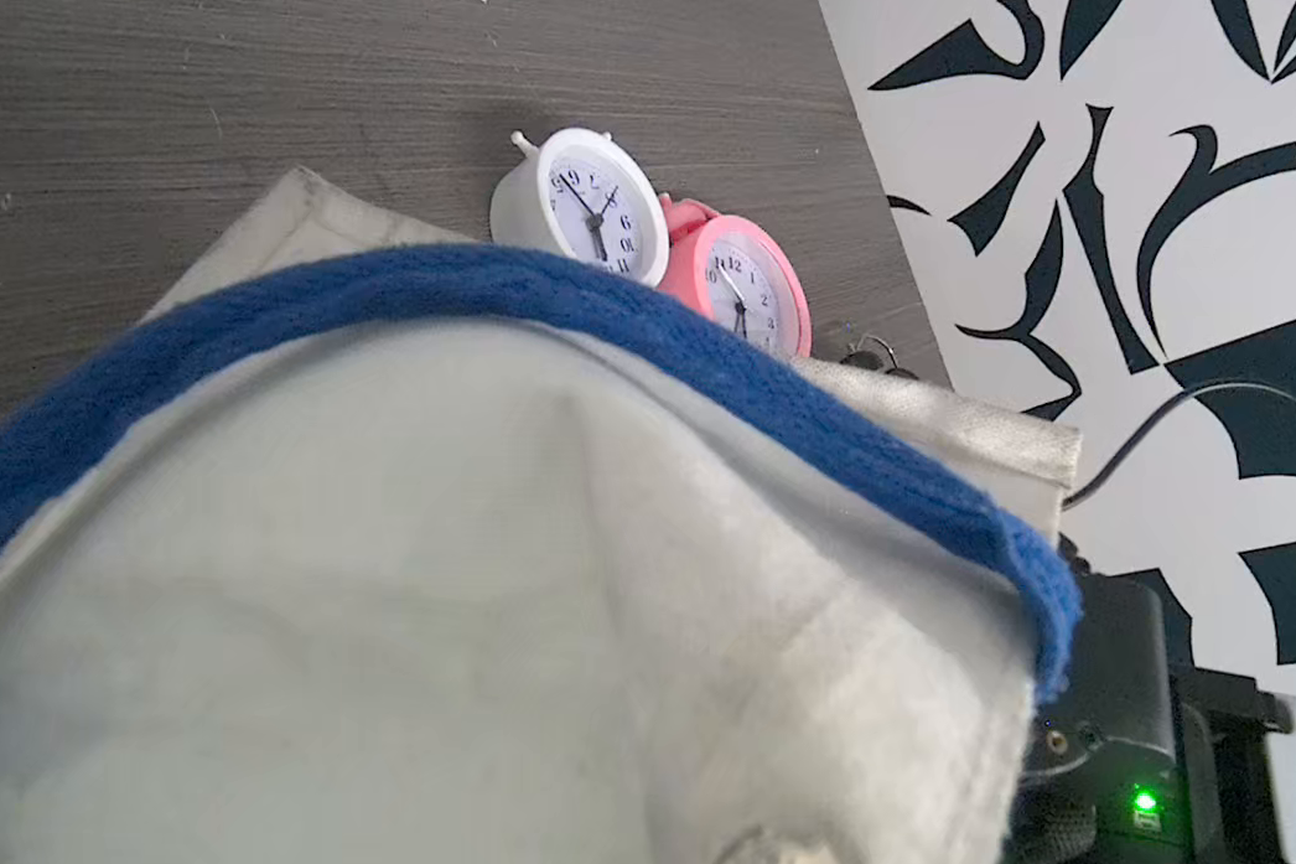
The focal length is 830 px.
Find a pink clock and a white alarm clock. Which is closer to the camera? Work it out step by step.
Pink clock: at (727, 270), depth: about 50.0 cm
White alarm clock: at (579, 208), depth: about 42.7 cm
Depths: 42.7 < 50.0
Answer: white alarm clock
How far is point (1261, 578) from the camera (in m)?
0.706
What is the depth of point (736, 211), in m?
0.595
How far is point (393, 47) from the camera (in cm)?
41.4
